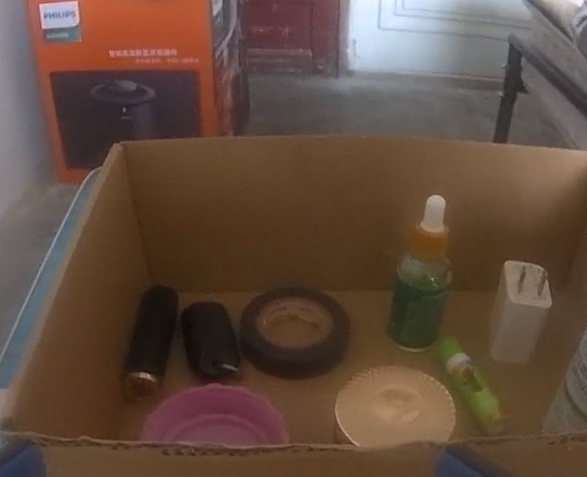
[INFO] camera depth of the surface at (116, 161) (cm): 32
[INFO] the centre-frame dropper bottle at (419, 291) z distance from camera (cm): 33
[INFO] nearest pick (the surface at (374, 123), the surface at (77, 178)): surface at (77, 178)
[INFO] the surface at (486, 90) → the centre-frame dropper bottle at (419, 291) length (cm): 187
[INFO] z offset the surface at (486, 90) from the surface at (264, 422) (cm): 173
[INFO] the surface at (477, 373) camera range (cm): 32
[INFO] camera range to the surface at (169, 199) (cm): 36
